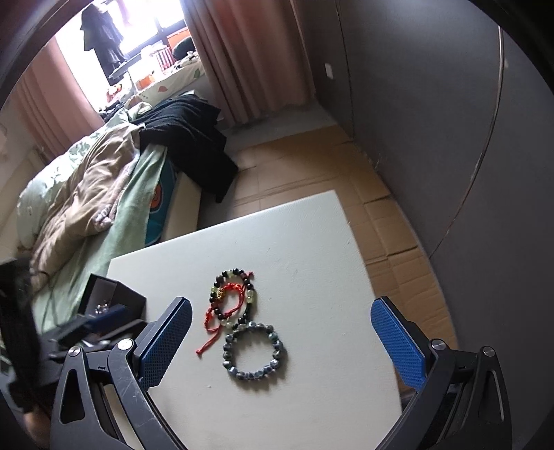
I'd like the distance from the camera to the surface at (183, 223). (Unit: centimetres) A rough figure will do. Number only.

72

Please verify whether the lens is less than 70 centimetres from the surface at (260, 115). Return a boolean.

False

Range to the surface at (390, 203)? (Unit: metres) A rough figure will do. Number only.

0.77

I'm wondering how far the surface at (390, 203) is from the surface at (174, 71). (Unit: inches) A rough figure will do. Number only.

68

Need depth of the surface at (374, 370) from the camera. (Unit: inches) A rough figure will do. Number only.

6

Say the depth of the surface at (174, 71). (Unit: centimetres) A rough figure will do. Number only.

110

